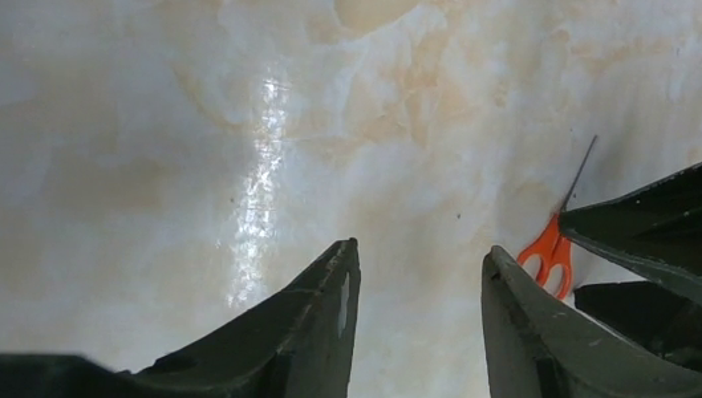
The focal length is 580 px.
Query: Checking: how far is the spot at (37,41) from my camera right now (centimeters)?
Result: 14.9 cm
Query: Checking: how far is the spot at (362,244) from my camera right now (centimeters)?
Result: 21.8 cm
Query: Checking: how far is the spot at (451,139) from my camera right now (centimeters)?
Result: 22.9 cm
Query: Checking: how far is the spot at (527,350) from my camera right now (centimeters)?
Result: 8.1 cm
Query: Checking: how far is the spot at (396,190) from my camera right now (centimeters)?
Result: 22.0 cm
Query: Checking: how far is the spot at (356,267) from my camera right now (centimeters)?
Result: 14.9 cm
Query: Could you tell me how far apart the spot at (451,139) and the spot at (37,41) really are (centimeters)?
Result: 14.3 cm
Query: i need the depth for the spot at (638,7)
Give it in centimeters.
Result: 27.4 cm
